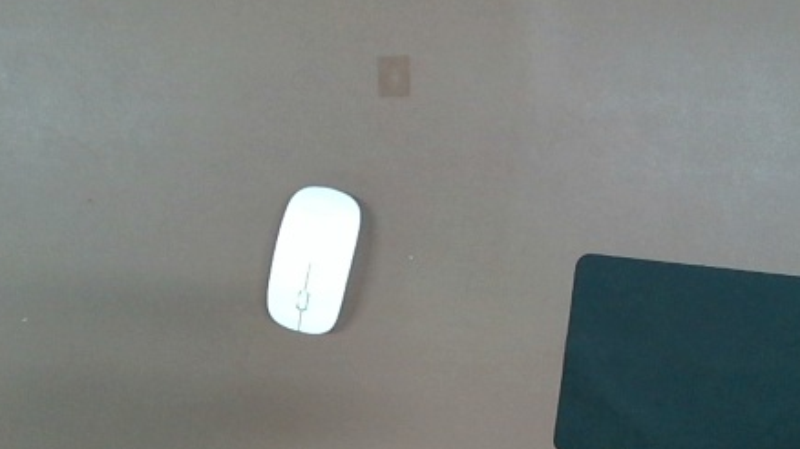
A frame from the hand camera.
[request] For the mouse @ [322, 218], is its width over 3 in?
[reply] no
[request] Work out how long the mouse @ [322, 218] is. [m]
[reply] 0.111
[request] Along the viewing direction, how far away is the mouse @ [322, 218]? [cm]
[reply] 53.2
